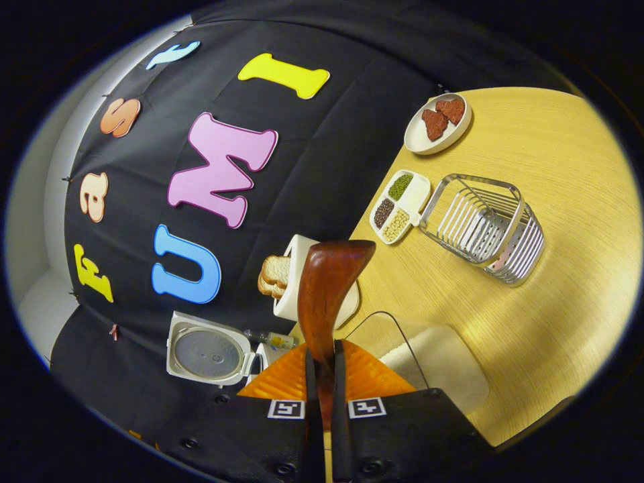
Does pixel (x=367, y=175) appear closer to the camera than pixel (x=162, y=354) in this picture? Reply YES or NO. YES
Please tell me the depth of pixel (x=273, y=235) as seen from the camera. approx. 27.5 inches
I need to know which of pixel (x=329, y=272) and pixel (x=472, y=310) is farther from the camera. pixel (x=472, y=310)
